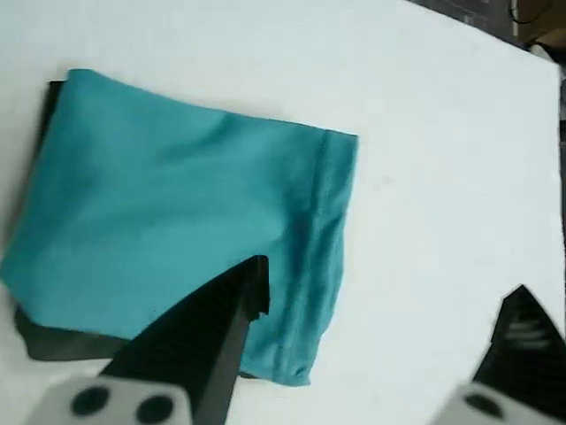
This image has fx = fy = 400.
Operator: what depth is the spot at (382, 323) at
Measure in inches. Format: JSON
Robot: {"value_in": 11.4}
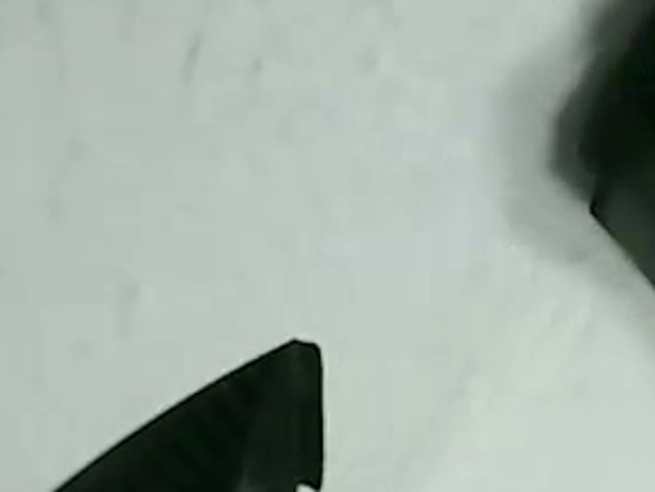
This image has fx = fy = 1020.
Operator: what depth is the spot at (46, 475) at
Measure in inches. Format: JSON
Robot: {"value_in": 11.0}
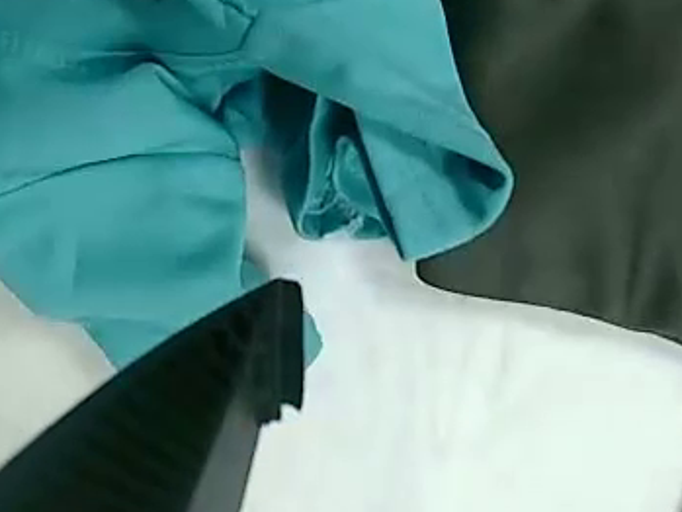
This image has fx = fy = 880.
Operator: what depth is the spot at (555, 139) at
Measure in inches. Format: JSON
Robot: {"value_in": 9.5}
